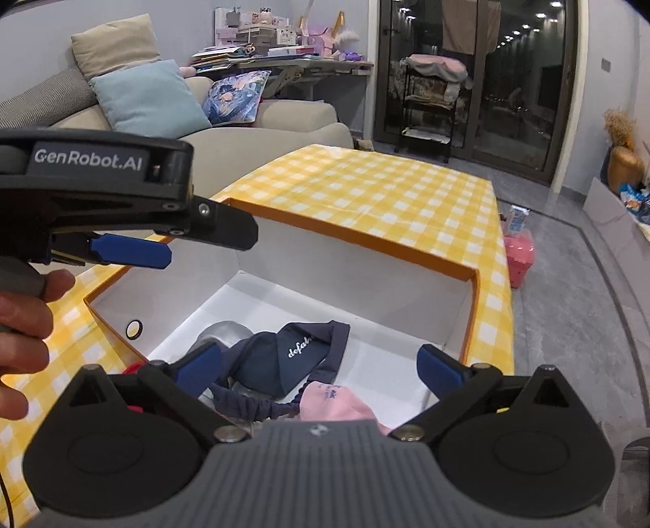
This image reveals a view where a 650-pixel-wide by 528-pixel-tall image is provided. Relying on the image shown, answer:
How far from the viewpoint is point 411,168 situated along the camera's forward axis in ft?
2.49

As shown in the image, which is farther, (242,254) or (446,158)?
(446,158)

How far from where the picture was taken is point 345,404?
237 millimetres

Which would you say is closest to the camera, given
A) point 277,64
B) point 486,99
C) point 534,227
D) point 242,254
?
point 242,254

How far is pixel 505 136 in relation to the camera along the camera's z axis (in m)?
1.99

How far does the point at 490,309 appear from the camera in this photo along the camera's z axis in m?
0.36

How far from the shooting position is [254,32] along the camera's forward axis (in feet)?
4.54

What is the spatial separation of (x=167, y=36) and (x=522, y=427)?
182.6 centimetres

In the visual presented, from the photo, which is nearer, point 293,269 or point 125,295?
point 125,295

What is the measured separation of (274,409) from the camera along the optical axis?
0.754 ft

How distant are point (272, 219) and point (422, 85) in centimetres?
220.0

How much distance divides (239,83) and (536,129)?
7.434 ft

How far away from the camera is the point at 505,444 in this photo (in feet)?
0.15

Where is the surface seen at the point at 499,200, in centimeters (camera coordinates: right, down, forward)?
(110.8, -45.6, 161.2)

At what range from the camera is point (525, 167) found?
2002mm

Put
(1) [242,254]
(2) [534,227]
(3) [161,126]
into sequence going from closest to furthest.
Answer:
(1) [242,254] < (3) [161,126] < (2) [534,227]

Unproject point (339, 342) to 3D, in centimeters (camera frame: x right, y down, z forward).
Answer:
(1.9, 6.8, 29.6)

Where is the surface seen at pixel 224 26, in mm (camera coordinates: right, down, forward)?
(-578, -1493, 1311)

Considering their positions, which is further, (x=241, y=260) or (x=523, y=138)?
(x=523, y=138)

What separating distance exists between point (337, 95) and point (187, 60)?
1.31 meters

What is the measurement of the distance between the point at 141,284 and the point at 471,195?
0.69 meters

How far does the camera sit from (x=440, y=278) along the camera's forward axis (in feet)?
0.87

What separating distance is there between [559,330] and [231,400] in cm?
108.3
